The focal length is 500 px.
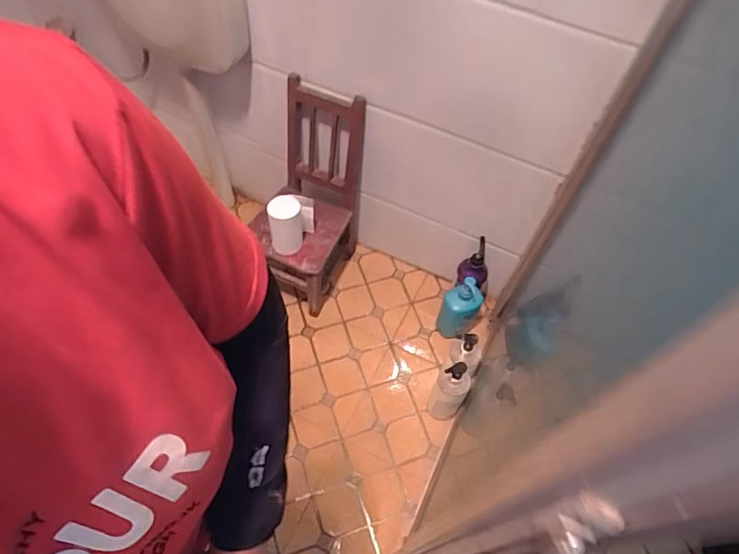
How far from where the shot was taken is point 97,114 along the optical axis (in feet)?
0.643

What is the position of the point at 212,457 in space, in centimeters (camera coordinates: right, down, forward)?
(-9.5, 11.0, 30.4)

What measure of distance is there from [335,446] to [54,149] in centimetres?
121.2

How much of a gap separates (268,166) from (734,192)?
1142mm

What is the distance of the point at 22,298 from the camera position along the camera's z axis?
0.192 meters

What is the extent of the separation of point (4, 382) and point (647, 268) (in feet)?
4.147

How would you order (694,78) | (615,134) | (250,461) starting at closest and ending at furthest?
(250,461)
(694,78)
(615,134)

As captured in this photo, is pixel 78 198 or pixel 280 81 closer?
pixel 78 198

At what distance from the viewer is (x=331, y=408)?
135.3 centimetres

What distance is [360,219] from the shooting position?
1591mm

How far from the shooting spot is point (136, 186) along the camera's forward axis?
8.46 inches

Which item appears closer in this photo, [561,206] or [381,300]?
[561,206]

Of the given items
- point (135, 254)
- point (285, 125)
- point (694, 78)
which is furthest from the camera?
point (285, 125)

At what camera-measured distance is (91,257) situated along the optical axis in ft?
0.679

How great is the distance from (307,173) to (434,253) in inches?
17.86

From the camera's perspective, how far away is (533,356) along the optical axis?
1.372m

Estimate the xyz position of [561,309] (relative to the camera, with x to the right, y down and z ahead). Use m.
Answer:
(0.510, 0.086, 1.338)

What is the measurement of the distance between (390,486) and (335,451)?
16.3cm

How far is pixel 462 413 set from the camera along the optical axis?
1.332 meters

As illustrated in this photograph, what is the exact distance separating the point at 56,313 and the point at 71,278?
1.5 cm

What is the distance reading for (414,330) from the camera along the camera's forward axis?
1496 mm

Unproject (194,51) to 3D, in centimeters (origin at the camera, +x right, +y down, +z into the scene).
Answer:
(-43.3, -55.8, 125.6)
